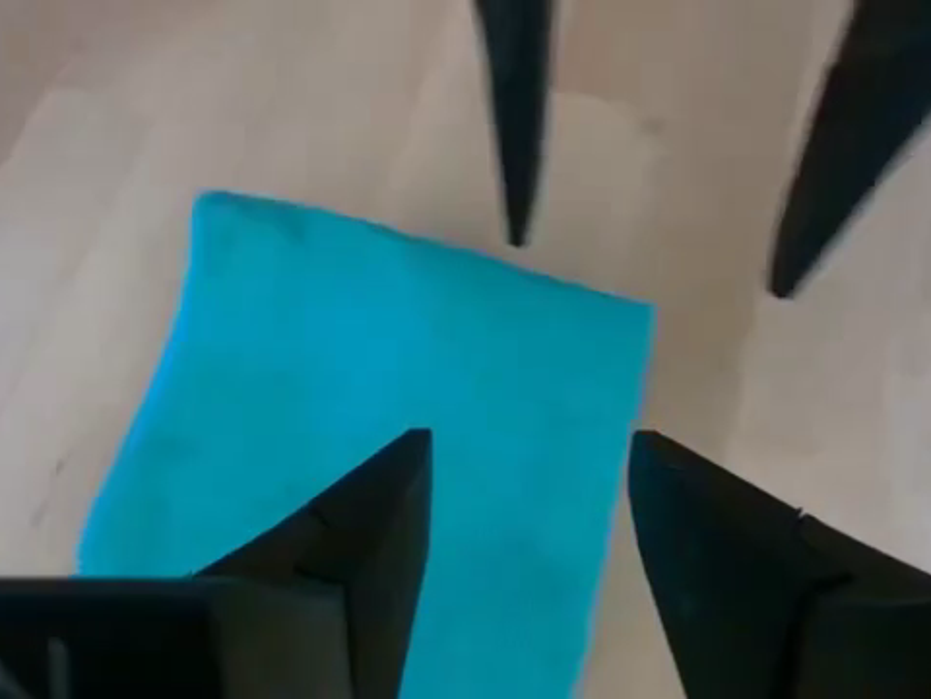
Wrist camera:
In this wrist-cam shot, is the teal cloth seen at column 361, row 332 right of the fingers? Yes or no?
No.
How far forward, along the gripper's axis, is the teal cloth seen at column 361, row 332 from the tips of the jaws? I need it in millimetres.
About 107mm.
